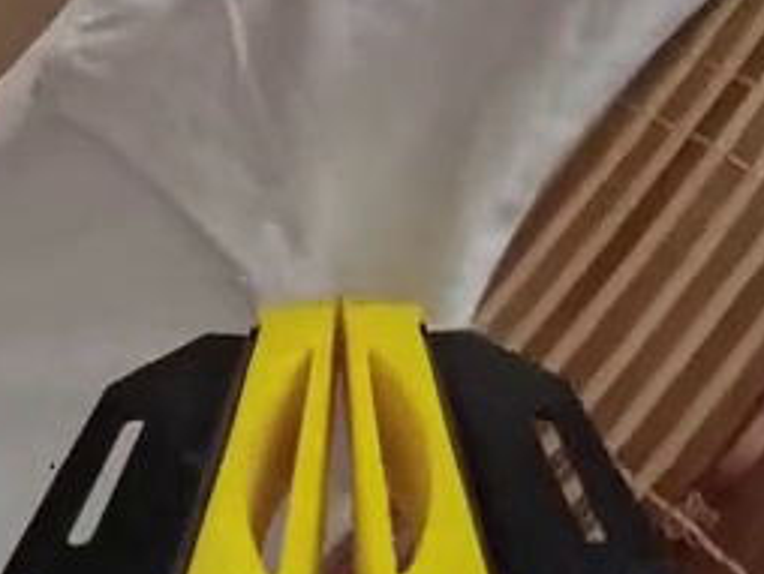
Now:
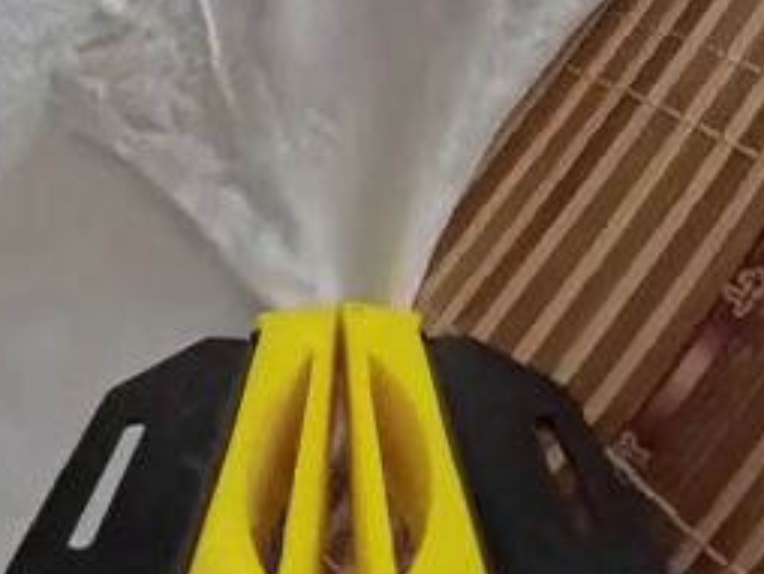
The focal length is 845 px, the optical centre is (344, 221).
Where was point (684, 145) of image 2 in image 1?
[752, 198]
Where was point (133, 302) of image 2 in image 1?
[142, 324]
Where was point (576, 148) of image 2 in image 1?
[641, 192]
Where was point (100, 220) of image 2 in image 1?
[97, 228]
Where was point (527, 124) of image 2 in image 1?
[587, 160]
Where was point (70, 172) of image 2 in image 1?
[58, 169]
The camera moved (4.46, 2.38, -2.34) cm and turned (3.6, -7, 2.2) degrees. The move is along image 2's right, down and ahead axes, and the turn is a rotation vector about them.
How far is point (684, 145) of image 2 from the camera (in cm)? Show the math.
Same point in image 1: (752, 198)
Lens distortion: too large to triangulate
Depth ≈ 22.8 cm
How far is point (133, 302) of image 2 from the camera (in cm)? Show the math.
Same point in image 1: (142, 324)
Lens distortion: small
Corrected for the turn = (142, 324) rotated by (-3.6, 7, -2.2) degrees = (252, 381)
Disparity in x = 252 − 133 = 119 px
Pixels from centre = 252 − 344 = -92 px
Depth = (focal length × move right − pixels from centre × move ahead) / disparity = (845 × 4.46 − (-92) × (-2.34)) / 119 = (3768.7 − 215.28) / 119 = 3553.42 / 119 = 29.9 cm
